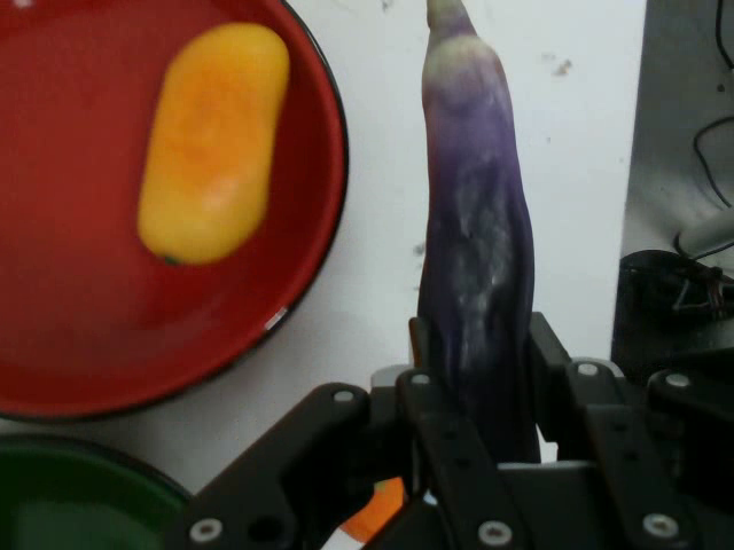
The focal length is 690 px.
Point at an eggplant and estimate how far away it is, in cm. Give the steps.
Location: (476, 264)
Endpoints: (427, 233), (531, 230)
Apparent size = √((531 - 427)² + (233 - 230)²) = 104 px
Physical size ≈ 2.8 cm
Distance from the camera = focal length · physical size / apparent size = 690 · 2.8 / 104 = 18.6 cm
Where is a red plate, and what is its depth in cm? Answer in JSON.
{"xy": [70, 345], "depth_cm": 32.5}
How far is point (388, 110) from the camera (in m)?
0.37
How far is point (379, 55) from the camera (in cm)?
37.8
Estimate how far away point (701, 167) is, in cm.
101.0
